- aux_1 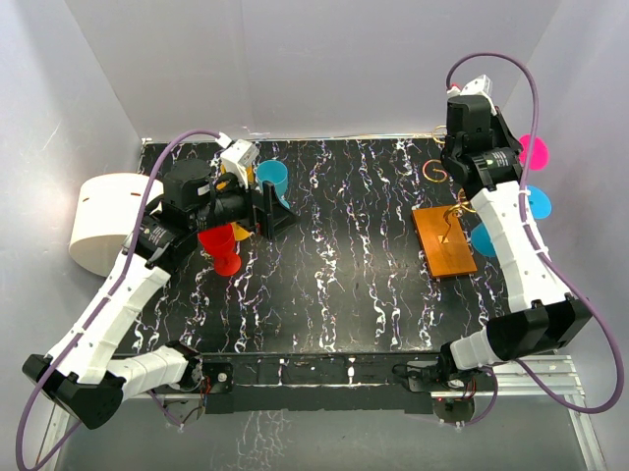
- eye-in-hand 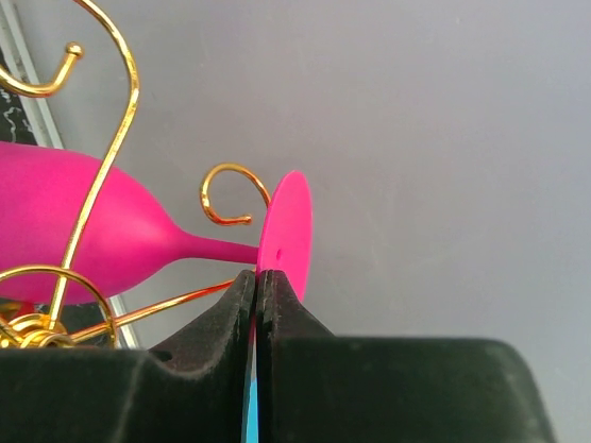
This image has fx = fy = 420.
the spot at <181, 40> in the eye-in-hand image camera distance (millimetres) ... 363
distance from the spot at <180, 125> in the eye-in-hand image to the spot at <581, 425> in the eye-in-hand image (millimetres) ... 388
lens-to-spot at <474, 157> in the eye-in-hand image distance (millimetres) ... 261
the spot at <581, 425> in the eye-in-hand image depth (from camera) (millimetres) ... 273
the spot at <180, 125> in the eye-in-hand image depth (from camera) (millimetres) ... 392
